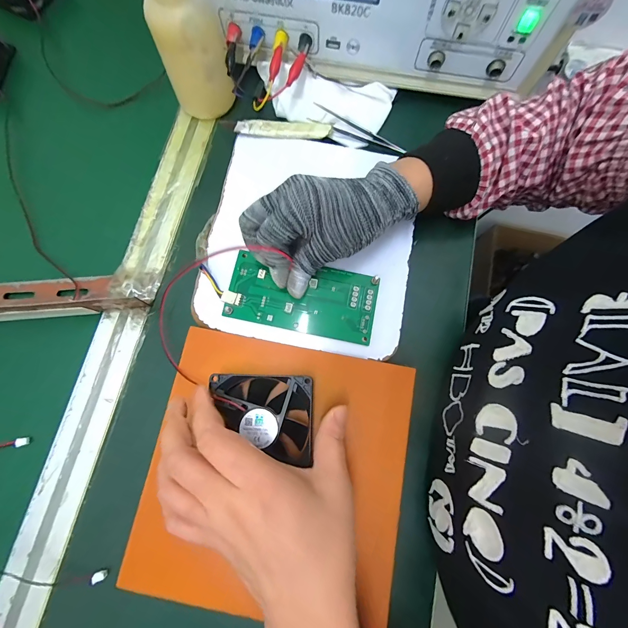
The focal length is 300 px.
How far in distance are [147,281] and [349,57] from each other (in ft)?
1.020

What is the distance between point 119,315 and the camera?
11.64 inches

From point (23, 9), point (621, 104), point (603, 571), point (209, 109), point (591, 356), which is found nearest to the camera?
point (603, 571)

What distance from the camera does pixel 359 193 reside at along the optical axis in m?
0.230

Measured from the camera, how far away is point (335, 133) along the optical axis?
1.074 ft

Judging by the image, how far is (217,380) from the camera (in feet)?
0.772

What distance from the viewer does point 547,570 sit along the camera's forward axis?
0.509 ft

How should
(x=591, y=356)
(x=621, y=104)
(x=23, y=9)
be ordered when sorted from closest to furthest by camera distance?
(x=591, y=356) → (x=621, y=104) → (x=23, y=9)

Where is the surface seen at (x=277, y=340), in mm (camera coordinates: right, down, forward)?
(-33, 24, 272)

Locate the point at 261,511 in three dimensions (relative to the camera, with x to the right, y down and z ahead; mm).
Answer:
(-29, 111, 172)

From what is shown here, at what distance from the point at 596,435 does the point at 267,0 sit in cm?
42.8

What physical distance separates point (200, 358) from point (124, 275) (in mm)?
119

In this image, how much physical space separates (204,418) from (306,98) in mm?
330

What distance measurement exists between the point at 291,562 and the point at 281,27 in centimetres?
44.5

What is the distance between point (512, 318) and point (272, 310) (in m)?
0.190

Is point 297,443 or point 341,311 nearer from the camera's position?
point 297,443

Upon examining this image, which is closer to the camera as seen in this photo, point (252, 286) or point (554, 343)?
point (554, 343)

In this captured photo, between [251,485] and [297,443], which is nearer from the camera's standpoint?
[251,485]

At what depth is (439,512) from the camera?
0.224m

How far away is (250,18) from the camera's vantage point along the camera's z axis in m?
0.302

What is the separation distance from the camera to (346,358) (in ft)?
0.875

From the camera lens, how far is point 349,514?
18.8cm

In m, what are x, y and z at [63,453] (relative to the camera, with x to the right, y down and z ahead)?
(-0.218, 0.121, 0.264)
